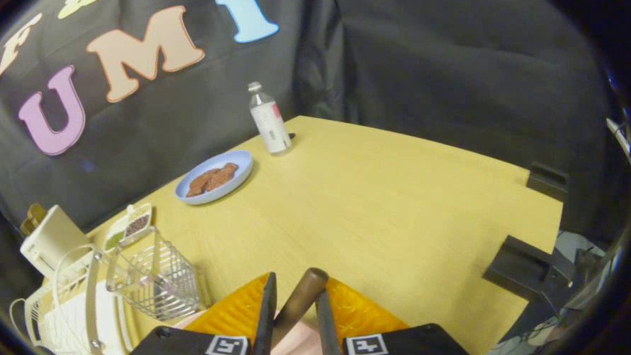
Input: Tell me if pixel (265, 192) is nearer to the camera than 30 cm. Reply YES or NO.
Output: NO
Input: Would you say pixel (283, 61) sits under 200 cm away from the camera? Reply YES or NO.
Output: YES
Input: Please compare pixel (247, 105) and pixel (476, 238) and say which is nearer to the camera.
Output: pixel (476, 238)
Input: Depth comparison between pixel (193, 110) and pixel (248, 129): which is farther?
Output: pixel (248, 129)
